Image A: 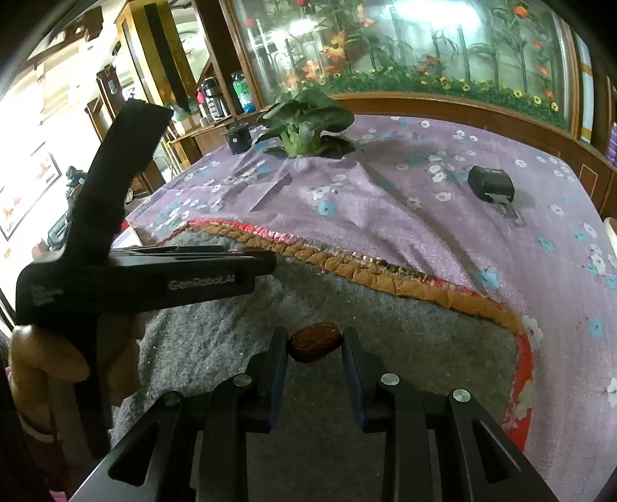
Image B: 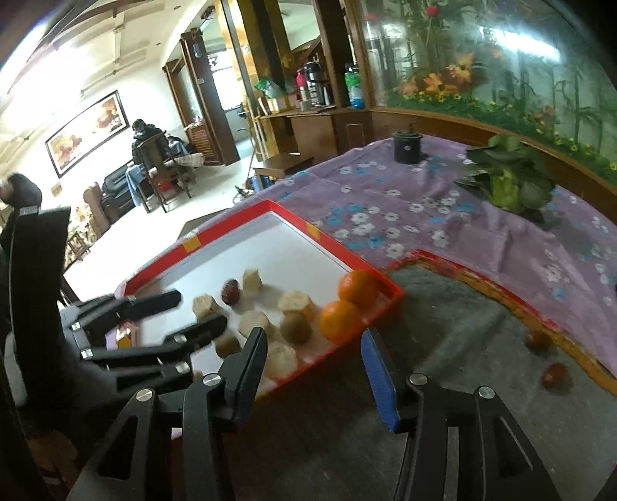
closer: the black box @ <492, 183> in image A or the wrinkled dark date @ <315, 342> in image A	the wrinkled dark date
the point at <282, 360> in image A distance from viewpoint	0.095 m
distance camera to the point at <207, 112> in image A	1.406 m
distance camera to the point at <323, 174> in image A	0.290 m
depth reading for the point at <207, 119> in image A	1.396 m
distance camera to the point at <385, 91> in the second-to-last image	0.880 m
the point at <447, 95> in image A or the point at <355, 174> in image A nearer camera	the point at <355, 174> in image A
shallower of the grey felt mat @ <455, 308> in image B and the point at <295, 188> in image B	the grey felt mat @ <455, 308> in image B
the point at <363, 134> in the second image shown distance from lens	1.293 m
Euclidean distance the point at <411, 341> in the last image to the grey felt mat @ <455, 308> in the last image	0.054 m
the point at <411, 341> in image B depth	0.173 m
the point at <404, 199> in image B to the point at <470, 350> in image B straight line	0.249 m
